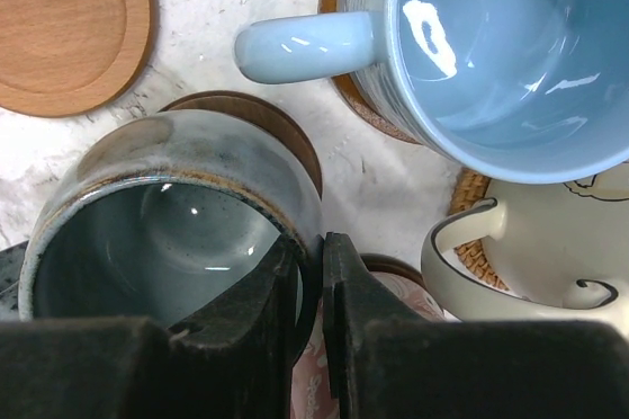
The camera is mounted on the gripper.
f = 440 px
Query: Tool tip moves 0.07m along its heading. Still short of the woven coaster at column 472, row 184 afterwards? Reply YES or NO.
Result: NO.
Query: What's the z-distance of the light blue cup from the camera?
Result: Approx. 0.19m.
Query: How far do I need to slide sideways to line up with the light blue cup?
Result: Right by 0.09m.
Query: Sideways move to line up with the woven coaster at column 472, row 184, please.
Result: Right by 0.08m.
